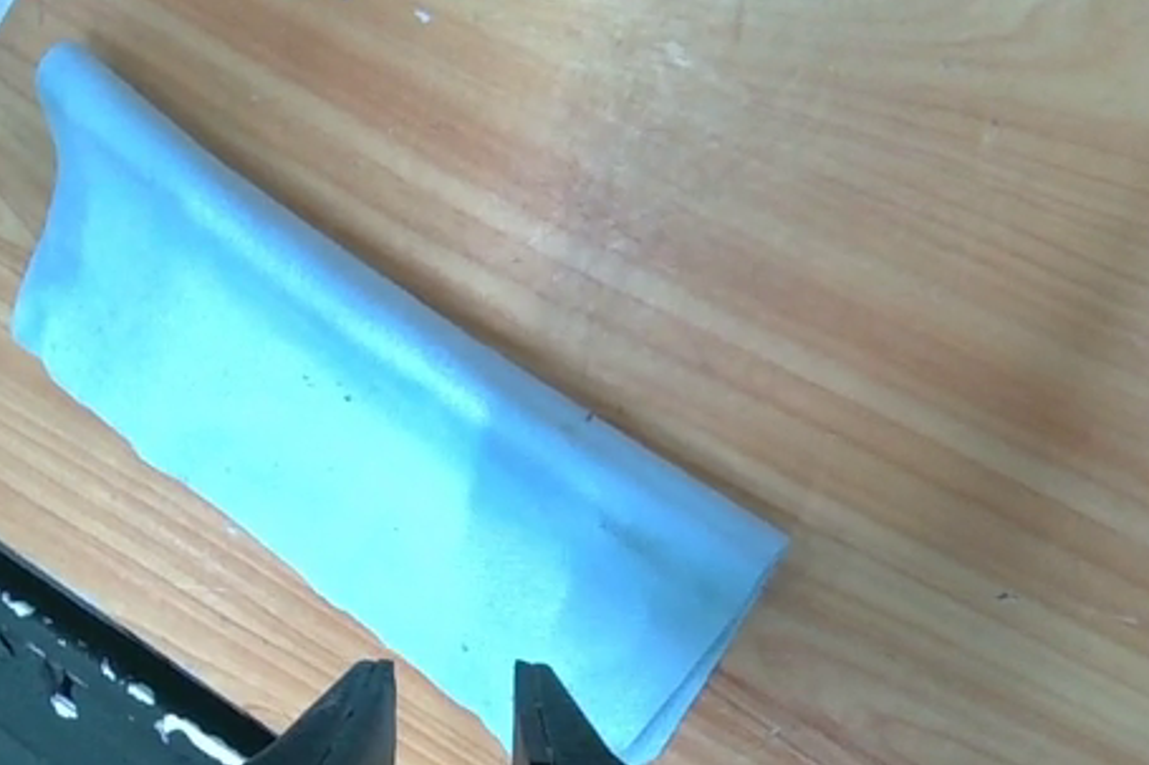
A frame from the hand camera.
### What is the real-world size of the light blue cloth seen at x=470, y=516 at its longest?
Around 14.2 cm

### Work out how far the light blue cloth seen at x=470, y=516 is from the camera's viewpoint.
Around 17.8 cm

